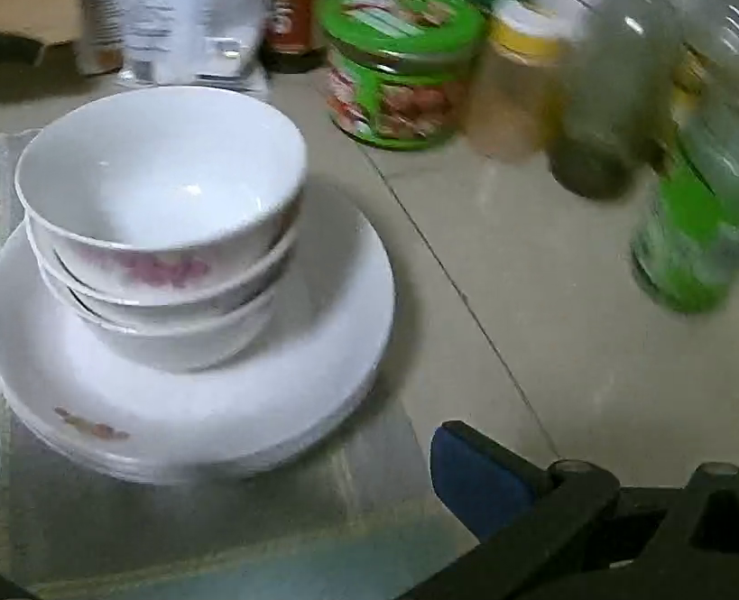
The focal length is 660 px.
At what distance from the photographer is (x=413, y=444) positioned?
28.2 centimetres

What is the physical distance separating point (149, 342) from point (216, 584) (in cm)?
9.9

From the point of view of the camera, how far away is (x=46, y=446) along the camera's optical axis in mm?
259

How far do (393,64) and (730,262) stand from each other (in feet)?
0.738

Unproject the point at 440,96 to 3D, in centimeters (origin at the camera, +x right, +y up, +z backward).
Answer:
(4.8, 12.6, -40.9)

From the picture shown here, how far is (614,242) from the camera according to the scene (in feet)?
1.283

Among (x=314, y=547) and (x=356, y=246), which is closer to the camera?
(x=314, y=547)

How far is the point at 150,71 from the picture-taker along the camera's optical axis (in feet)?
1.530

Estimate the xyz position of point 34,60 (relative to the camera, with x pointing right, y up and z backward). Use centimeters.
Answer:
(-22.4, 16.6, -39.8)

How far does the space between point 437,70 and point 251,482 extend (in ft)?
0.869

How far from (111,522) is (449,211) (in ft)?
0.835

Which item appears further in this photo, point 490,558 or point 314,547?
point 314,547

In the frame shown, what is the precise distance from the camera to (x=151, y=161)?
0.284 m

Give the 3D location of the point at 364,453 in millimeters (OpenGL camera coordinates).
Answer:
(-1, -64, -277)

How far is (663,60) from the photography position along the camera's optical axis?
1.245ft

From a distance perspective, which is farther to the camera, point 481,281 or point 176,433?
point 481,281

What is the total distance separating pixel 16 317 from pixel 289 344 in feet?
0.406

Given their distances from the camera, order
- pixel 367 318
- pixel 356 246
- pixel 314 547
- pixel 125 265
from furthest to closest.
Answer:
1. pixel 356 246
2. pixel 367 318
3. pixel 314 547
4. pixel 125 265

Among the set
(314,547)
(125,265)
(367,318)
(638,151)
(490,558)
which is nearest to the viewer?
(490,558)

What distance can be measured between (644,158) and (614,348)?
175 mm

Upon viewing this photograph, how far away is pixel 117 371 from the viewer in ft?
0.878

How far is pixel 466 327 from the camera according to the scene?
0.332 meters

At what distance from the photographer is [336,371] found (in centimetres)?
28.3
